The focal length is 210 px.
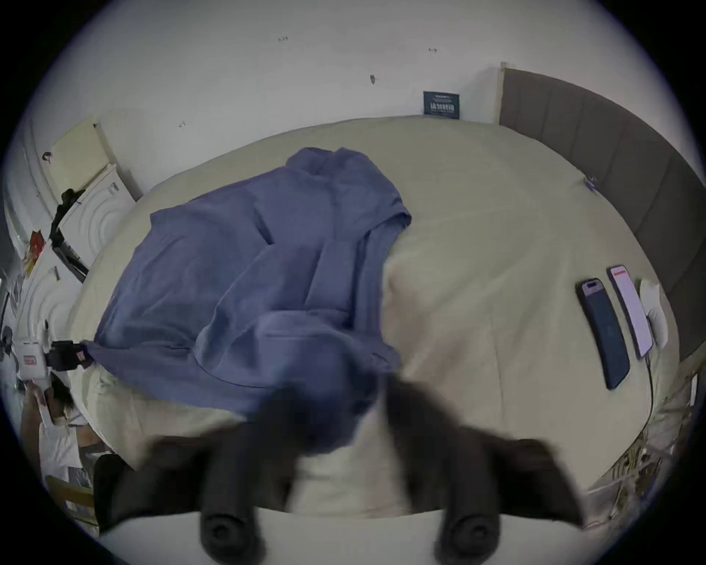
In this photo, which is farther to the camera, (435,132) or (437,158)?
(435,132)

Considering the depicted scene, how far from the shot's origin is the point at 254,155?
57.2 centimetres

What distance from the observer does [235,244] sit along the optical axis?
23.2cm

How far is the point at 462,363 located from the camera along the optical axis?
0.503 feet

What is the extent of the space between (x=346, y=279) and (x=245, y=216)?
176 mm

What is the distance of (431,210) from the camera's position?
26.6cm

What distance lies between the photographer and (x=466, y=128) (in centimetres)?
52.0

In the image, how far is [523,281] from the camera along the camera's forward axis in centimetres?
18.4

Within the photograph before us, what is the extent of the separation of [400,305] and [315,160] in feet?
0.987

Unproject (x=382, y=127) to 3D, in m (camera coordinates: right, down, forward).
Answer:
(0.095, -0.507, 0.559)

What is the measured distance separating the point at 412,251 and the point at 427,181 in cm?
16.7

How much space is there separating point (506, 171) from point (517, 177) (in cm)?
2.6

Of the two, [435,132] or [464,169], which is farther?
[435,132]

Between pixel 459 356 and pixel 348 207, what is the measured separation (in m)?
0.218

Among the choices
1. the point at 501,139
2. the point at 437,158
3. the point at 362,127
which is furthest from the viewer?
the point at 362,127

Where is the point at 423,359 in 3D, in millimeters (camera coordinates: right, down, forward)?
(59, 64, 162)

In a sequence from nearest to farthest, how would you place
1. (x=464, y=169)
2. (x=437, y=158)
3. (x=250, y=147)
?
(x=464, y=169) → (x=437, y=158) → (x=250, y=147)

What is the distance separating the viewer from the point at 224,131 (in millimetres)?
727

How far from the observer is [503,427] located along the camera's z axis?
0.375 feet

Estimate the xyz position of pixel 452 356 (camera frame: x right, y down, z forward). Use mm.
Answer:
(84, 62, 159)

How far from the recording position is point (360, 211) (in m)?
0.257

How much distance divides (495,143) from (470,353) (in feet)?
1.995

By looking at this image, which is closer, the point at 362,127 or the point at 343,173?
the point at 343,173
